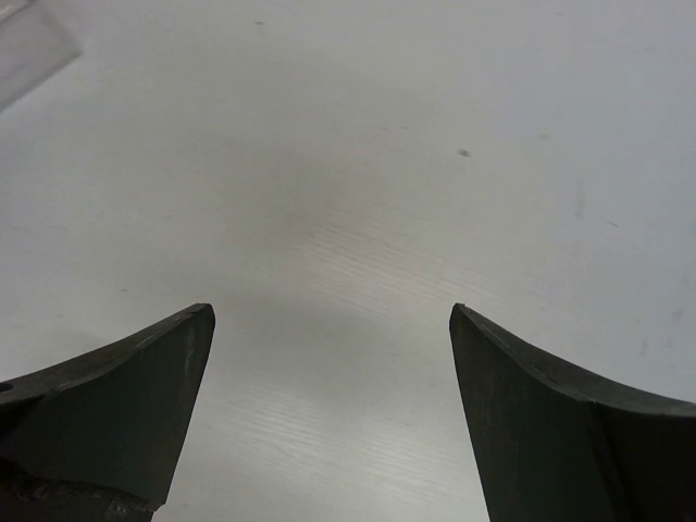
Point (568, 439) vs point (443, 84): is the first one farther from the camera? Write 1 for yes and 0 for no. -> 0
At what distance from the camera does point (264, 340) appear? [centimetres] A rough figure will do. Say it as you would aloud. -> thirty-five centimetres
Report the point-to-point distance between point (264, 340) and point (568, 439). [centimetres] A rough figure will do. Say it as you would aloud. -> thirty centimetres
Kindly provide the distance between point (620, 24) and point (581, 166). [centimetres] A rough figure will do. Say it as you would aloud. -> fourteen centimetres
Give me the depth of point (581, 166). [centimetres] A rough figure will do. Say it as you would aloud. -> thirty-seven centimetres
